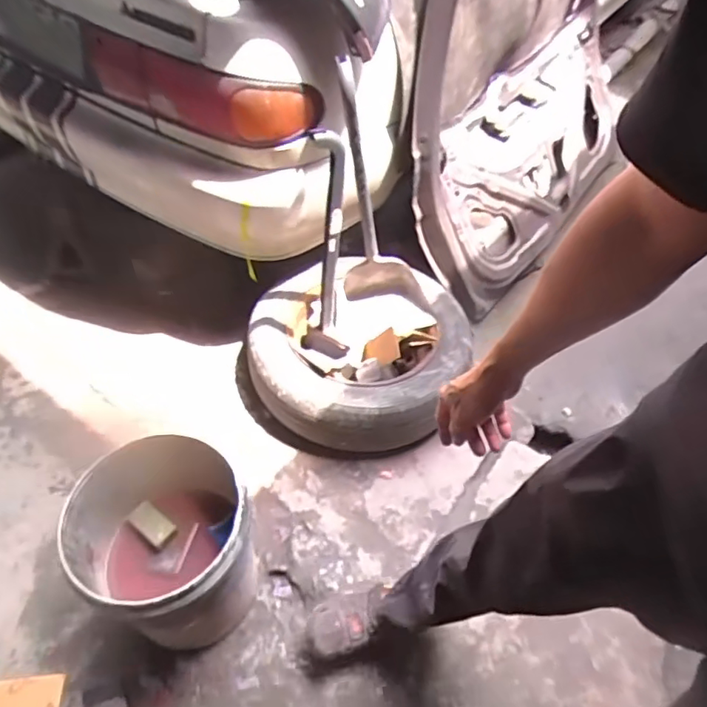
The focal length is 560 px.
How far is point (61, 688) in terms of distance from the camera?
0.900 meters

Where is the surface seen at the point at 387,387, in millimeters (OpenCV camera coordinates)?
(80, 80, 1339)

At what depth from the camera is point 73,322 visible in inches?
66.04

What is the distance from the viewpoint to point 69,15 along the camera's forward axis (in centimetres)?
126.2

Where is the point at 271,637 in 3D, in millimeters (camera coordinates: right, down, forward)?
(-166, 577, 1143)

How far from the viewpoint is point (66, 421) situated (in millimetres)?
1459

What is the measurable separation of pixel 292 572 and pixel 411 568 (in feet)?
0.840

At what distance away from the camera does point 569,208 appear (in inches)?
74.33

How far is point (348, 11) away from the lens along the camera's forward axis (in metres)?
1.051

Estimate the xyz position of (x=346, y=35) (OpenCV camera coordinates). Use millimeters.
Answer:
(-13, -592, 1047)

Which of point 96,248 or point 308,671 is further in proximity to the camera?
point 96,248

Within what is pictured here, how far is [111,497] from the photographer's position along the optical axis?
1081 mm

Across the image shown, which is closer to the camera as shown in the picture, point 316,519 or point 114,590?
point 114,590

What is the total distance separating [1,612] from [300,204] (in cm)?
109.4

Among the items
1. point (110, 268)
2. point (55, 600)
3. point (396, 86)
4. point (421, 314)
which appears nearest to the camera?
point (55, 600)

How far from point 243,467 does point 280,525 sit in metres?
0.178

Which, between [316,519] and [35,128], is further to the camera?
[35,128]

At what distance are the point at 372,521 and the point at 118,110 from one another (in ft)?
3.778

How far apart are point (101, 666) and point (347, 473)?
0.632 metres

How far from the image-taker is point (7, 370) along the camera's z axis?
5.134 ft

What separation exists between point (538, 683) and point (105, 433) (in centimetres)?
114.1

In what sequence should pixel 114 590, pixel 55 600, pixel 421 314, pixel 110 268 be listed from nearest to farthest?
pixel 114 590 < pixel 55 600 < pixel 421 314 < pixel 110 268

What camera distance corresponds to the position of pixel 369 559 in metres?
1.225
